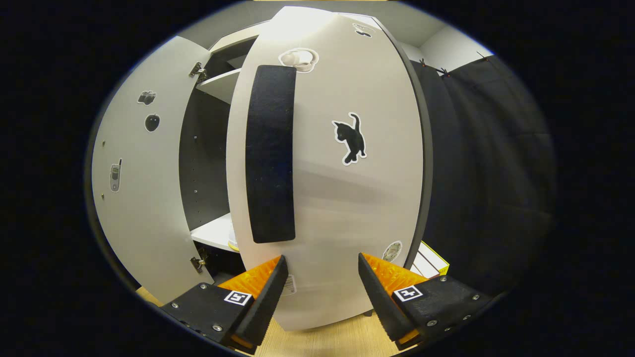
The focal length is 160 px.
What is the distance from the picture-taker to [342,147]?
14.6 centimetres

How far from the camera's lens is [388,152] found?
0.166 metres

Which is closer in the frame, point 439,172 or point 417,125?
point 417,125

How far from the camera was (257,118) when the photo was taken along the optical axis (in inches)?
3.94

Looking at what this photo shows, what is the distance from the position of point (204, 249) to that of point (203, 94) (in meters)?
0.506

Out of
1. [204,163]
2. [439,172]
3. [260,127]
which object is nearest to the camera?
[260,127]

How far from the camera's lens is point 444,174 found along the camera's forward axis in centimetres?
62.7

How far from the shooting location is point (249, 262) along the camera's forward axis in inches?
5.02

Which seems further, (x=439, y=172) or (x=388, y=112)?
(x=439, y=172)

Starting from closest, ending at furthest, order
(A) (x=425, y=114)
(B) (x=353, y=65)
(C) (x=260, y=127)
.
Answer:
(C) (x=260, y=127), (B) (x=353, y=65), (A) (x=425, y=114)

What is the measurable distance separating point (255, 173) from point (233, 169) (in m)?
0.026

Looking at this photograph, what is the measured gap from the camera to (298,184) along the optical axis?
0.446 ft

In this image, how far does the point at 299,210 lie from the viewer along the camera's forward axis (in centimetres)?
13.9

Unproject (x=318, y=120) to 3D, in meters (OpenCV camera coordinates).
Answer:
(0.000, -0.064, 0.135)

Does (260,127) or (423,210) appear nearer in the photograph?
(260,127)

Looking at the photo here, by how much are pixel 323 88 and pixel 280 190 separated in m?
0.119

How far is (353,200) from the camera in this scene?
15.6 centimetres

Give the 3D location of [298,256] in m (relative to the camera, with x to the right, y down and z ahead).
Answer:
(-0.020, 0.085, 0.143)

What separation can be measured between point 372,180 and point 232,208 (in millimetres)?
140

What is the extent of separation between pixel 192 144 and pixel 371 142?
16.63 inches

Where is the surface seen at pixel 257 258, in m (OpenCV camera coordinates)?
(-0.059, 0.084, 0.129)

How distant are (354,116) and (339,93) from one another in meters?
0.033

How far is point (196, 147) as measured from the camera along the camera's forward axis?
0.328m
